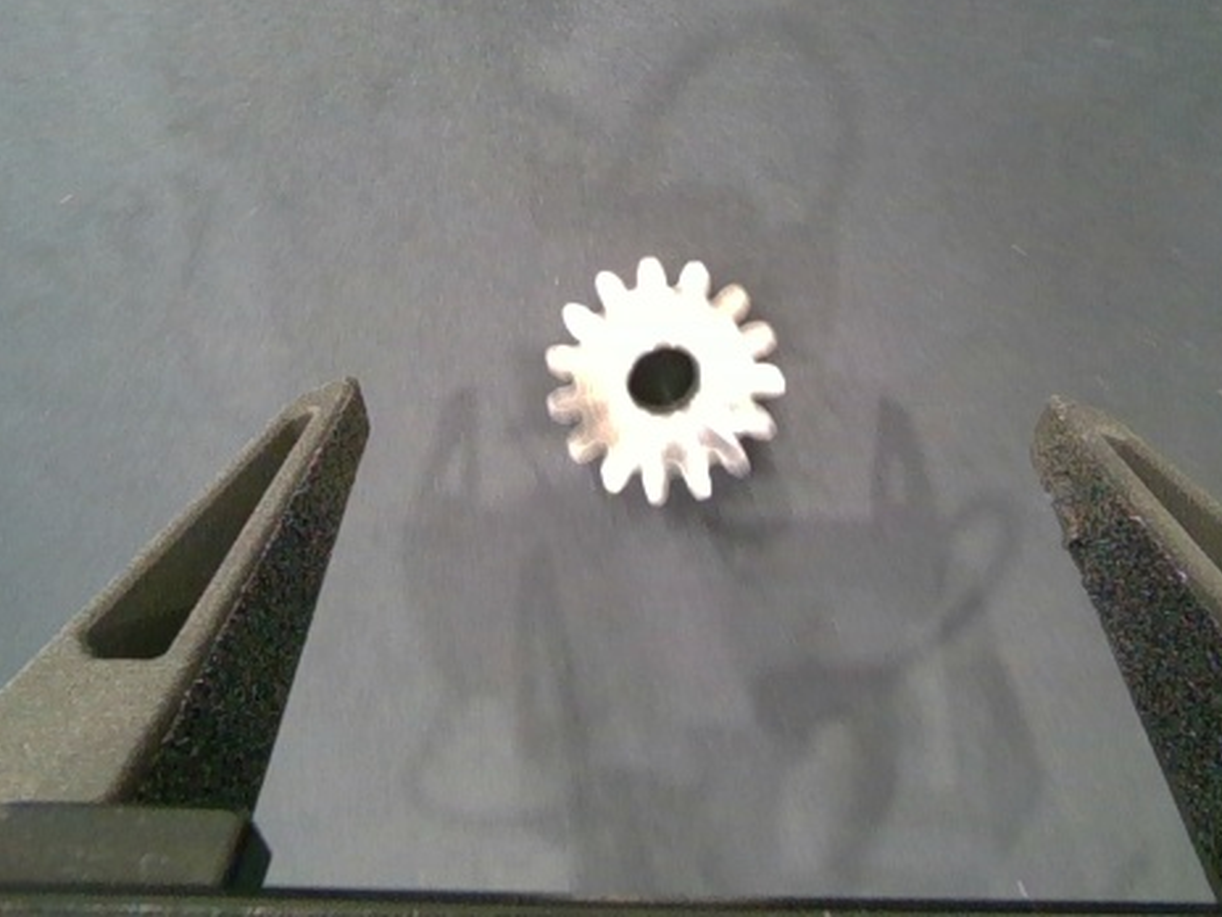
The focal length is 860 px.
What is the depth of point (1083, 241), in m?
0.207
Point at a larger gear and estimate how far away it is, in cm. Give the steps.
Pixel: (664, 378)
Endpoints: (659, 261), (670, 469)
Apparent size = sqrt((670 - 659)^2 + (469 - 261)^2) = 208 px
Real size: about 4.4 cm
Distance = focal length * real size / apparent size = 860 * 4.4 / 208 = 18.2 cm
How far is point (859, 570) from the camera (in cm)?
21.8
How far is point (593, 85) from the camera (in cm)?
20.2
